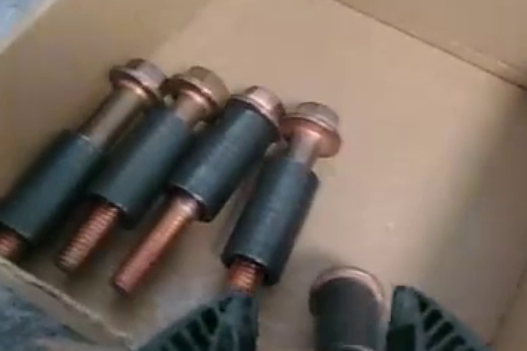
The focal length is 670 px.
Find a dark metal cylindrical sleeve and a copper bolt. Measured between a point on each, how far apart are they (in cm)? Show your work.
Dark metal cylindrical sleeve: at (268, 227), depth ≈ 18.8 cm
Copper bolt: at (182, 209), depth ≈ 19.3 cm
Difference in the image plane ≈ 2.6 cm
Depth difference = 19.3 − 18.8 = 0.5 cm
Total distance = √(difference in the image plane² + depth difference²) = √(2.6² + 0.5²) = 2.6 cm
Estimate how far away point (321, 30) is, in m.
0.246
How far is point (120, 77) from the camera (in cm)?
20.9
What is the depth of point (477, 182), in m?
0.219
